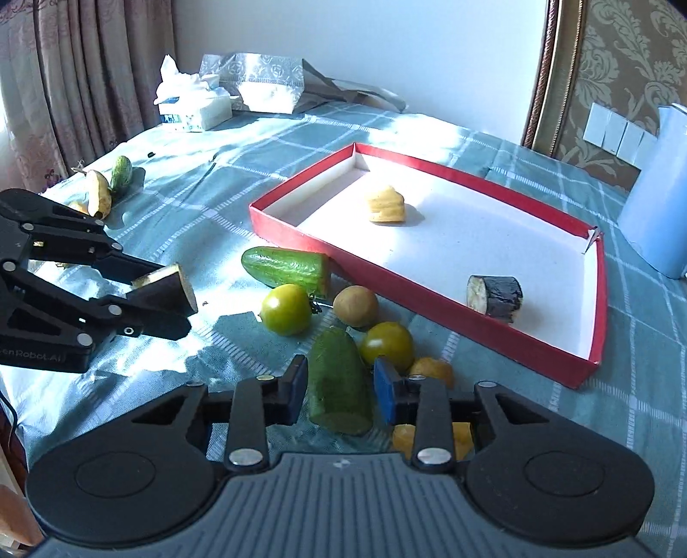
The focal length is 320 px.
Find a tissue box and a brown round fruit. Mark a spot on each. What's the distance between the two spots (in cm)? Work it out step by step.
Tissue box: at (197, 107), depth ≈ 49.0 cm
Brown round fruit: at (356, 304), depth ≈ 21.7 cm
Offset in the image plane ≈ 44.5 cm
Depth offset = 49.0 - 21.7 = 27.3 cm
Total distance = √(offset in the image plane² + depth offset²) = √(44.5² + 27.3²) = 52.2 cm
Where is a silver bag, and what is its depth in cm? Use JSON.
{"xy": [258, 81], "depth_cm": 54.4}
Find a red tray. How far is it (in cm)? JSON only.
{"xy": [472, 322], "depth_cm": 20.6}
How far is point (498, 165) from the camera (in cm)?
43.1
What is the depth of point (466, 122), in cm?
62.8
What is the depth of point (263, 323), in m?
0.215
